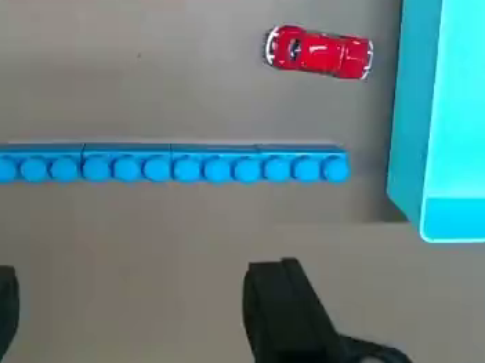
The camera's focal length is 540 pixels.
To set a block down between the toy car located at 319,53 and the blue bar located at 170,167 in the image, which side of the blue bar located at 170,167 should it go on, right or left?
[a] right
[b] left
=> a
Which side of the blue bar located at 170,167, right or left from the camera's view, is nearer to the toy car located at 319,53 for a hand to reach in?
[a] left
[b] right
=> b
